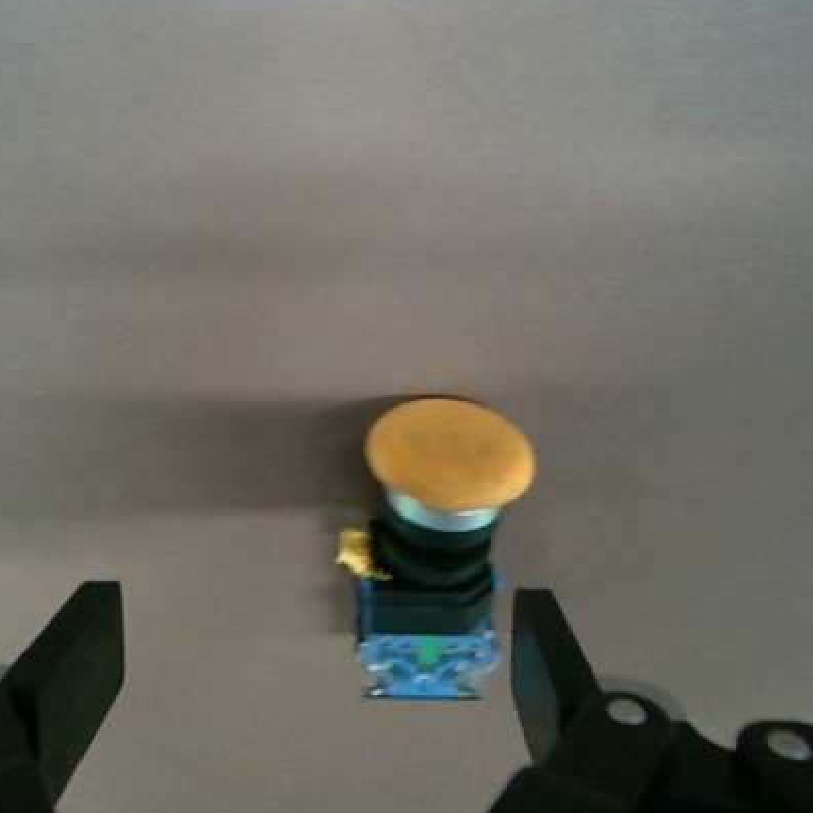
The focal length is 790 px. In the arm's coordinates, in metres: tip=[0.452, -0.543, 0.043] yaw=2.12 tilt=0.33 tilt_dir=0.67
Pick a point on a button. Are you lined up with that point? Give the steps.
Button: pixel (443, 551)
Where the gripper would land: (319, 498)
Offset right in the picture ≈ 0.029 m
Offset up in the picture ≈ 0.005 m, ignoring height (the point only appears below the landing spot because of the viewpoint)
Picture right, in the arm's axes = (cos(yaw), sin(yaw)) = (cos(2.12), sin(2.12)) = (-0.522, 0.853)
Picture up, in the arm's axes = (-sin(yaw), cos(yaw)) = (-0.853, -0.522)
Move = offset right · picture right + offset up · picture up = 0.029 · (-0.522, 0.853) + 0.005 · (-0.853, -0.522) = (-0.019, 0.022) m
New position = tip + move = (0.452, -0.543) + (-0.019, 0.022) = (0.433, -0.521) m
Length of the move = √((-0.019)² + 0.022²) = 0.029 m
Lined up (within 0.02 m)? 0.029 ≥ 0.02, so no
